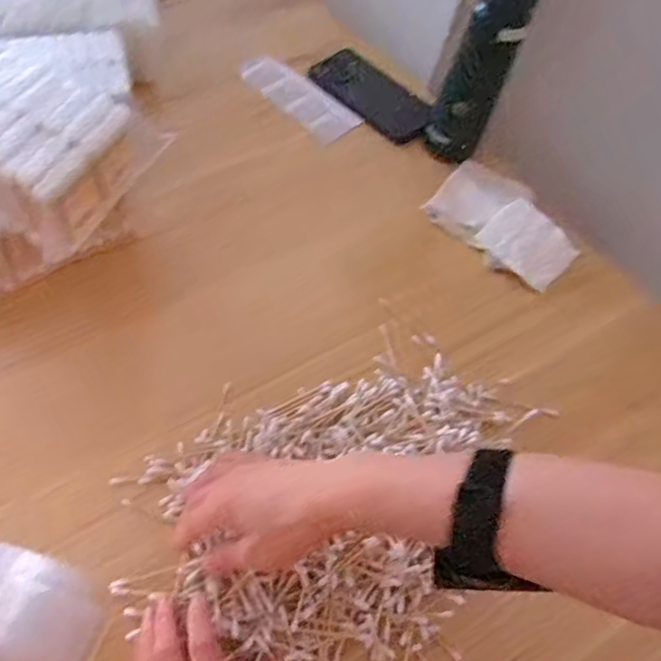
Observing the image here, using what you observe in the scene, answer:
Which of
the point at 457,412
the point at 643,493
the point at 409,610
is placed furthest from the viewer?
the point at 457,412

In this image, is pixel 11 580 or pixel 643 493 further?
pixel 11 580

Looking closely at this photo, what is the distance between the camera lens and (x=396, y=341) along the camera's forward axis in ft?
1.962

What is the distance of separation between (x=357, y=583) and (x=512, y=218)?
1.229 feet

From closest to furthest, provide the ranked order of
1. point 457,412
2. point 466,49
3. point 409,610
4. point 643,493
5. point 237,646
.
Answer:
point 643,493
point 237,646
point 409,610
point 457,412
point 466,49

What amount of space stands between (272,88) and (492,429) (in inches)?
18.27

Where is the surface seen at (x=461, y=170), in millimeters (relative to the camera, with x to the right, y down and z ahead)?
(130, -160, 704)

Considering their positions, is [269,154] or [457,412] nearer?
[457,412]

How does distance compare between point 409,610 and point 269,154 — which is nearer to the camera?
point 409,610

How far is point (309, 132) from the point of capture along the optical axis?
2.437 feet

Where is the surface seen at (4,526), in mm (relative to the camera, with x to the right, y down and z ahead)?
(-302, 180, 532)

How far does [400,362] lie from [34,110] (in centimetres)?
37.1

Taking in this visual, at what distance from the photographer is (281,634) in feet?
1.400

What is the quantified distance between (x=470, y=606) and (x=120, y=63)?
0.595 m

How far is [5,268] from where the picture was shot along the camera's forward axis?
1.780 feet

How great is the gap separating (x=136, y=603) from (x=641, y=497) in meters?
0.332

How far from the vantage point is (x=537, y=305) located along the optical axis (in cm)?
67.1

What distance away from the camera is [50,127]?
495 millimetres

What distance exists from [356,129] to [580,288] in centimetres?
29.3

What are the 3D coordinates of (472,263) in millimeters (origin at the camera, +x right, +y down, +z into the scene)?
(144, -66, 701)

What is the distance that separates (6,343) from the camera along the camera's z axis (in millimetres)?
584

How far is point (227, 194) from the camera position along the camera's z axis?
2.393ft

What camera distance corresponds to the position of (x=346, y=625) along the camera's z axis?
439 mm
